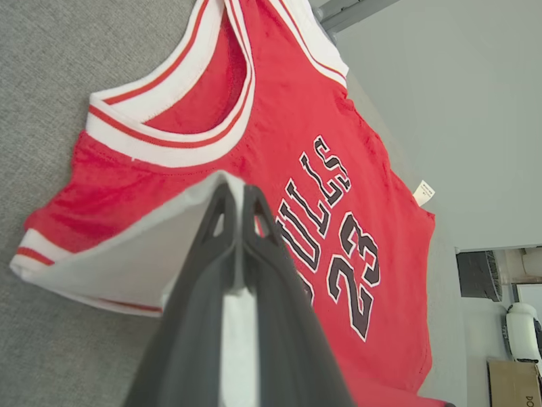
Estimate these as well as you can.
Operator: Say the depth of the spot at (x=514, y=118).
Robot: Around 0.852 m
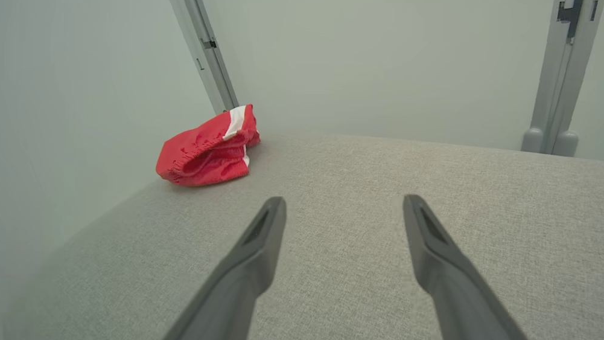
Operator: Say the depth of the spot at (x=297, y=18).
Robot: Around 0.847 m
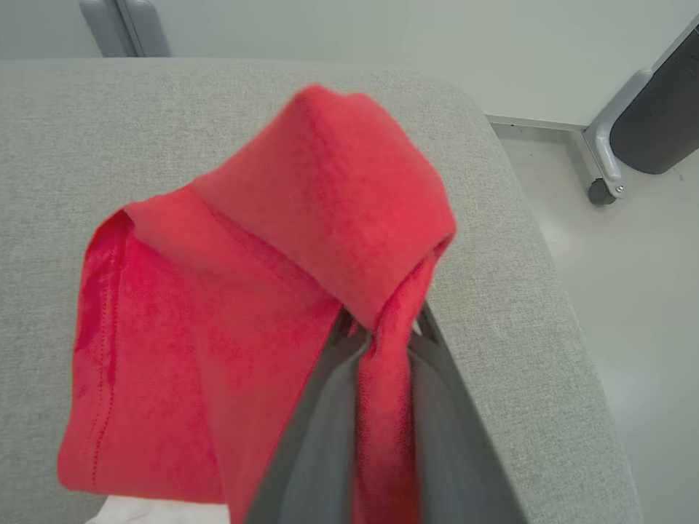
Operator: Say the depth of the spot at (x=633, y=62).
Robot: Around 0.693 m
